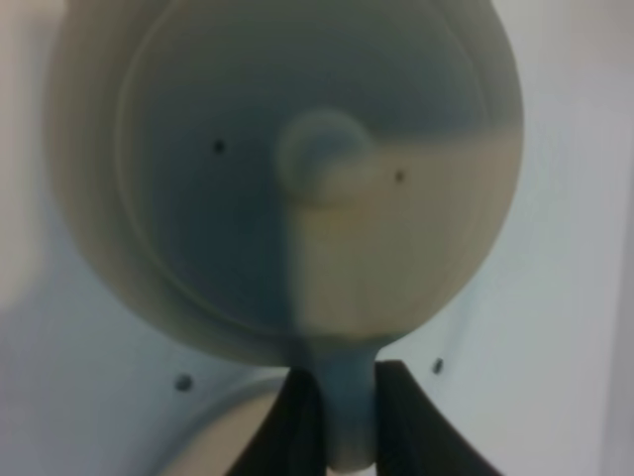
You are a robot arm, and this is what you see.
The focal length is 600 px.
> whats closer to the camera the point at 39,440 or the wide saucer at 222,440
The point at 39,440
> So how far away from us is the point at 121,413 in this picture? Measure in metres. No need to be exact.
About 0.20 m
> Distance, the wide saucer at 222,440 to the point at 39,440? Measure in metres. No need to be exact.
About 0.06 m
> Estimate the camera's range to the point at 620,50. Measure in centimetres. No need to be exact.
About 35 cm
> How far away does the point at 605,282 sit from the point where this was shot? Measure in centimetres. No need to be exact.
About 40 cm
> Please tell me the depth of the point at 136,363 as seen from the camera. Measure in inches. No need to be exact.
About 8 in
